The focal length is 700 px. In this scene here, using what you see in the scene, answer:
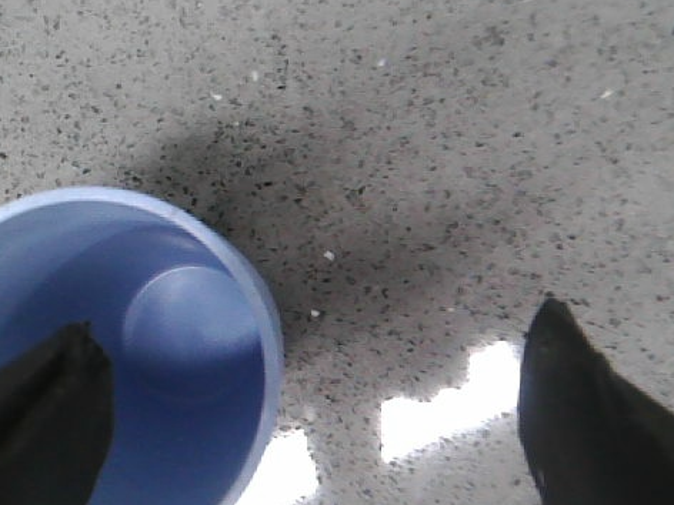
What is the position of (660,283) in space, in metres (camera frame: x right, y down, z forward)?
(0.112, 0.011, 0.246)

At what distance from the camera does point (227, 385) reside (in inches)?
9.65

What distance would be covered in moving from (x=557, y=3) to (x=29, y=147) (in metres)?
0.20

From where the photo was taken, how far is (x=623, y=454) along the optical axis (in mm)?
83

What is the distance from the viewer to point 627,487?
0.08 meters

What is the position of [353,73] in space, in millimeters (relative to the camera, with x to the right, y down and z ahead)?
(6, -65, 251)

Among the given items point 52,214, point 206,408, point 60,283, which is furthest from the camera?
point 206,408

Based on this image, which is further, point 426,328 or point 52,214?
point 426,328

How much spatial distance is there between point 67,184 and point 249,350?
8.8 centimetres

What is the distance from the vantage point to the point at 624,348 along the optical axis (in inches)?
9.66

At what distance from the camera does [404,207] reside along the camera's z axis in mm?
249

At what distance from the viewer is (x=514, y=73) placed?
0.25 m

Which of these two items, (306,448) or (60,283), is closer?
(60,283)

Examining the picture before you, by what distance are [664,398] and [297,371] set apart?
0.414 feet

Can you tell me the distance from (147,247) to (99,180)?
0.130ft

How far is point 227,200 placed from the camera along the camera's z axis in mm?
250

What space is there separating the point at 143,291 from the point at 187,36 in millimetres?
94

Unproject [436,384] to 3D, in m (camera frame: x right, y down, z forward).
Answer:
(0.035, 0.046, 0.246)

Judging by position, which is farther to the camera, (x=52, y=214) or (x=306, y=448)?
(x=306, y=448)

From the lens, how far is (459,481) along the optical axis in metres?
0.24

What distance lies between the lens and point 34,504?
85 mm

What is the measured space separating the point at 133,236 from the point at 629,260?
0.549ft

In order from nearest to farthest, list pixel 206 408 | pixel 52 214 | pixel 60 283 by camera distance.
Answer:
pixel 52 214, pixel 60 283, pixel 206 408
